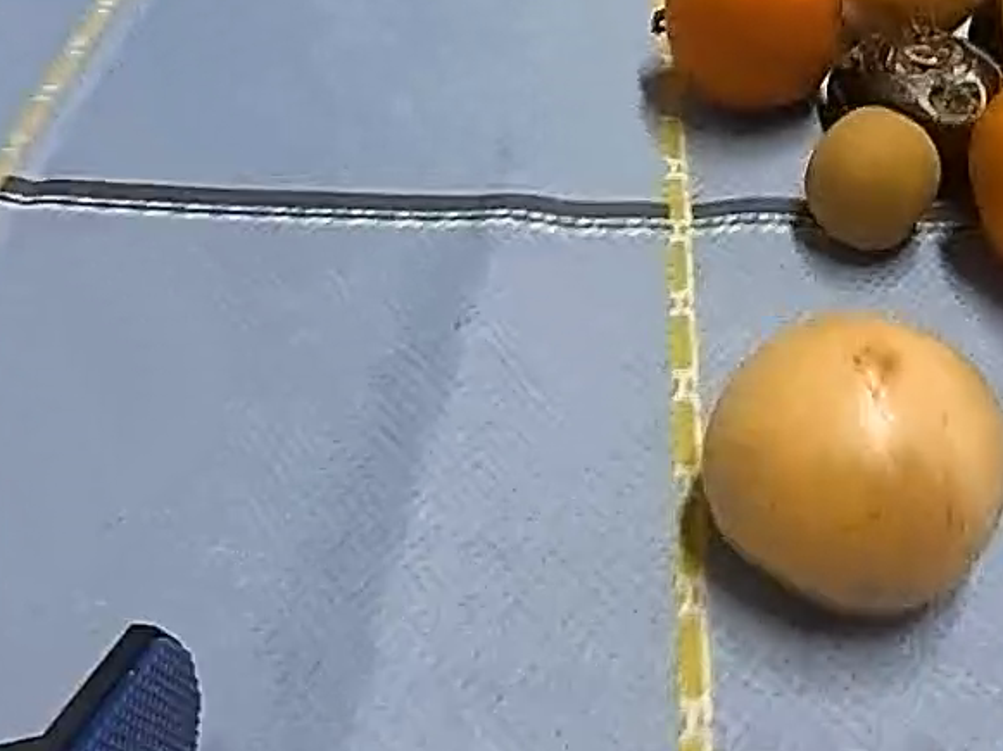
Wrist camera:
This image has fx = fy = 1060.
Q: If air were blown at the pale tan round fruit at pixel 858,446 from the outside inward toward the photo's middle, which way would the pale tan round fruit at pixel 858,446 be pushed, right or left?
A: left
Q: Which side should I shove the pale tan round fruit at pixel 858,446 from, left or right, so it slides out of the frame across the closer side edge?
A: left
